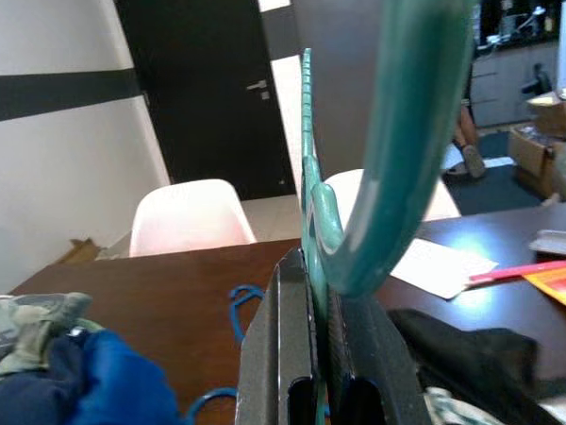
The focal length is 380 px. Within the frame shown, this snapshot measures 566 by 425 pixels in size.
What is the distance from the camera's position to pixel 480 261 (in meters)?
0.514

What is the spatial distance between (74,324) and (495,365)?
13.70 inches

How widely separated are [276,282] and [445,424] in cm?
25.4

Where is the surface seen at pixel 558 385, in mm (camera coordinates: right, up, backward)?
(224, -141, -313)

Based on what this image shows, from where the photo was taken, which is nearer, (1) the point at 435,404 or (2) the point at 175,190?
(1) the point at 435,404

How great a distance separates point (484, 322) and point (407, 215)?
42.6cm

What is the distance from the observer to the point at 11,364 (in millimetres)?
300

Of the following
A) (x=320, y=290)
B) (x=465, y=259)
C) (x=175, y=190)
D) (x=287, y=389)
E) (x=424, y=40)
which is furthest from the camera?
(x=175, y=190)

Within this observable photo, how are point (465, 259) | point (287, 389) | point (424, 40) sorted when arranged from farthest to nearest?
point (465, 259), point (287, 389), point (424, 40)

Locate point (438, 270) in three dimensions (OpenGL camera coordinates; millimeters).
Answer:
(208, -77, -515)

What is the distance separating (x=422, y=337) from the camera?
330 mm

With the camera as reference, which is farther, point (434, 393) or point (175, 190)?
point (175, 190)

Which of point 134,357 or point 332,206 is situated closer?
point 332,206

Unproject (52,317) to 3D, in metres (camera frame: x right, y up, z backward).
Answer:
(-0.205, -0.093, -0.337)

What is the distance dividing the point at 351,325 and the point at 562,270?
49.3 cm

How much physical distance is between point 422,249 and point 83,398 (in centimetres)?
47.3

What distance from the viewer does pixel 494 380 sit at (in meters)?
0.267

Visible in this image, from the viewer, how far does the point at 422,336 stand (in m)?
0.330

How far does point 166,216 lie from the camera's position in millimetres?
887

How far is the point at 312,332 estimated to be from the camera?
73 mm

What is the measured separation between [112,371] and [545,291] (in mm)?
445

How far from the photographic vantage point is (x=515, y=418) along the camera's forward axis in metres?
0.253

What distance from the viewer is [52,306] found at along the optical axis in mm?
352
